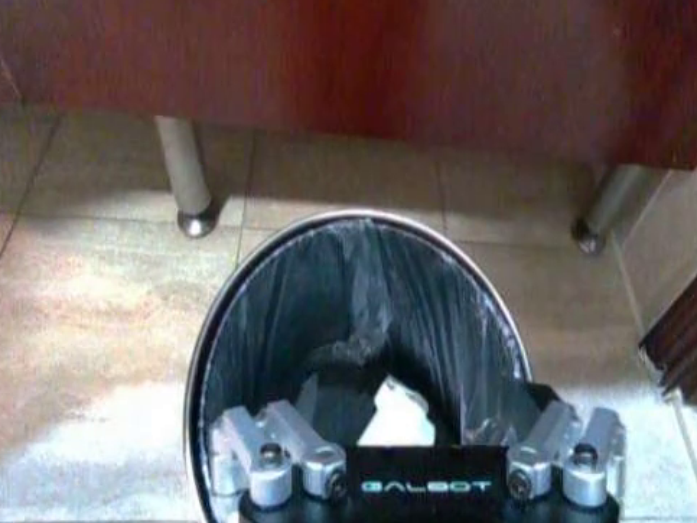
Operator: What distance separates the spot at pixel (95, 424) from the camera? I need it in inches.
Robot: About 22.1 inches from the camera.
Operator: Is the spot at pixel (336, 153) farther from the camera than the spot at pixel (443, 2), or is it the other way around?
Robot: I think the spot at pixel (336, 153).
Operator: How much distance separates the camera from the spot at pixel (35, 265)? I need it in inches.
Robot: 25.4 inches, roughly.
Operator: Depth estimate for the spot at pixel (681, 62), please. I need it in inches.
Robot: Roughly 17.6 inches from the viewpoint.
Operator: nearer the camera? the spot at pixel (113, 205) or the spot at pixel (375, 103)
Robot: Looks like the spot at pixel (375, 103).
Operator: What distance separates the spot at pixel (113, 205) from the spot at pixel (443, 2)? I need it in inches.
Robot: I get 20.3 inches.
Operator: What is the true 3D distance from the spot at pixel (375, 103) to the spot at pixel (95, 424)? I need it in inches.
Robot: Estimated: 16.4 inches.
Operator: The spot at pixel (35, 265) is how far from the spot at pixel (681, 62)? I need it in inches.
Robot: Roughly 31.1 inches.
